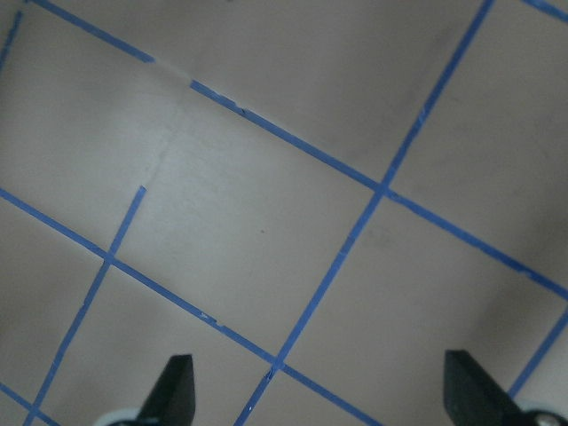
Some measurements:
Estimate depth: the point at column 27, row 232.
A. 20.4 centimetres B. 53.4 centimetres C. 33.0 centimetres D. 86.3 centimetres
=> B. 53.4 centimetres
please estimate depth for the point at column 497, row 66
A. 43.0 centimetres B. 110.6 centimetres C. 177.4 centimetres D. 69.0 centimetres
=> A. 43.0 centimetres
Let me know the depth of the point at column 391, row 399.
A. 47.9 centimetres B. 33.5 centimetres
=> A. 47.9 centimetres
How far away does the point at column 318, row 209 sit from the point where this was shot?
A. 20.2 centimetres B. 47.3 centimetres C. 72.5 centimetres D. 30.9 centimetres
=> B. 47.3 centimetres
